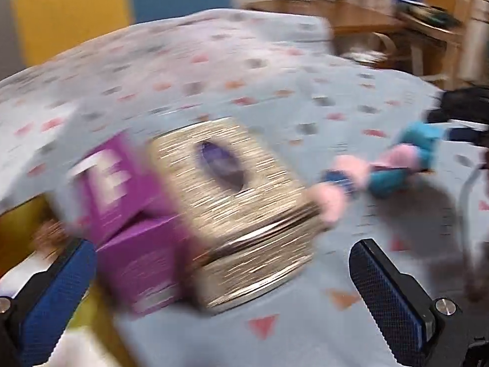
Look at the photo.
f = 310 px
The estimate for the length of the gold tin box located at (x=253, y=223) is 18.7 cm.
